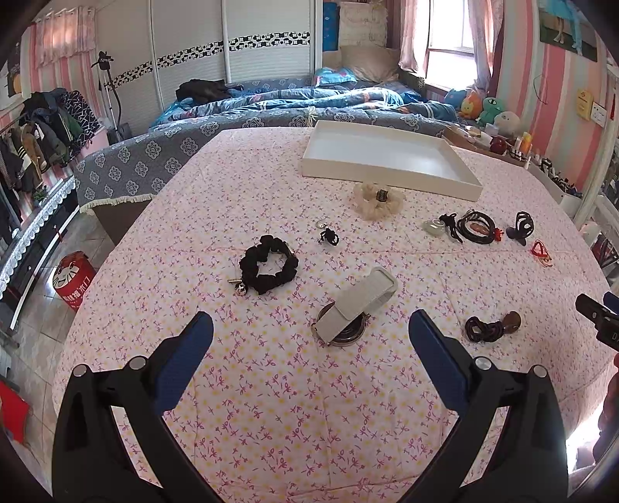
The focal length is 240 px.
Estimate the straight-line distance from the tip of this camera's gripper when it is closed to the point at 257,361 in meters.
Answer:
0.09

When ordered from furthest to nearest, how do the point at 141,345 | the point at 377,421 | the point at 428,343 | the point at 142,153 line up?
the point at 142,153
the point at 141,345
the point at 377,421
the point at 428,343

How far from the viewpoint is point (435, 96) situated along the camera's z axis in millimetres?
1559

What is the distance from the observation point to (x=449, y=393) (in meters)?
0.06

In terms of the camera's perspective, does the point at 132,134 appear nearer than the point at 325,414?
No

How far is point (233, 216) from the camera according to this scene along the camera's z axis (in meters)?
0.32

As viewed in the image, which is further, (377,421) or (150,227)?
(150,227)

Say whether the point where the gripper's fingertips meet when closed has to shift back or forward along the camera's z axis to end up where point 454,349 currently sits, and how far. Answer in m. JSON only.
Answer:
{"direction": "back", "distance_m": 0.057}

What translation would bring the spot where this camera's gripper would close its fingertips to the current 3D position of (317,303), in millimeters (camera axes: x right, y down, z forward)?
(8, 20, 95)

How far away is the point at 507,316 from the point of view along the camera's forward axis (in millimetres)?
194

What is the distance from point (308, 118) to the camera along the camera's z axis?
2.640 feet

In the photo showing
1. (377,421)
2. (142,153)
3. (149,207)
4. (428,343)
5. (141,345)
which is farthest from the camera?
(142,153)

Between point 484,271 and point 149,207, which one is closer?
point 484,271

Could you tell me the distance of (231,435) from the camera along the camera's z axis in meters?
0.14

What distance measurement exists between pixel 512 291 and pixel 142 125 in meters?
3.66

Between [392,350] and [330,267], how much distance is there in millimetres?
109

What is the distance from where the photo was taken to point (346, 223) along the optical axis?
1.014 feet

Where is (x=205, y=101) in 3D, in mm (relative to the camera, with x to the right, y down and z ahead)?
(-958, -1340, 1755)

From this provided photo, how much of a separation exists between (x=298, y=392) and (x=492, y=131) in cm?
112.5

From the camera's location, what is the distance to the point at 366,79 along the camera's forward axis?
6.604 feet

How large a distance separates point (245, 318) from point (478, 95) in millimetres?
1732

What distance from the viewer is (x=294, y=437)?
0.14 m

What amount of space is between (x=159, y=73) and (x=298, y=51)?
170.5cm

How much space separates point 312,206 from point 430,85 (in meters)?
2.14

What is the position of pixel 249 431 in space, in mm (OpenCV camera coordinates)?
(-46, 142, 139)

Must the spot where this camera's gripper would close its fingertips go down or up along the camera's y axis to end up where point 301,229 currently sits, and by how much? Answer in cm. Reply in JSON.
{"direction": "up", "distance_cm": 5.7}

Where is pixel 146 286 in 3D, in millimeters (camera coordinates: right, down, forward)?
(-192, 47, 231)
